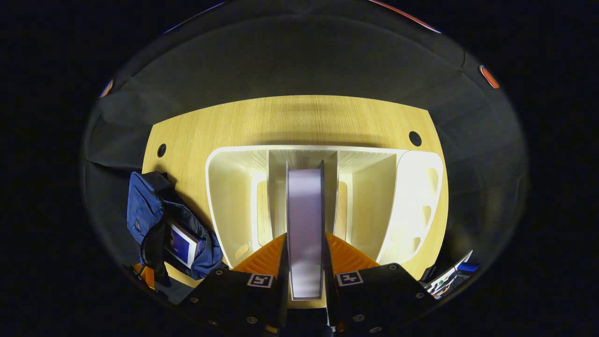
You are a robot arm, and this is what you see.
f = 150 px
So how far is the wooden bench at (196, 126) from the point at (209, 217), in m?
I get 0.312 meters.
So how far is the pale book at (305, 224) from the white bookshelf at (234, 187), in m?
I get 0.181 meters.
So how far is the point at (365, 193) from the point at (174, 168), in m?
I get 0.530 meters.
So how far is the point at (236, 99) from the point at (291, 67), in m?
I get 0.219 meters.
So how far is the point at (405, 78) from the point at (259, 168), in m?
I get 0.406 meters.
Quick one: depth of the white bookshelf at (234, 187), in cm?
Around 25.5 centimeters.
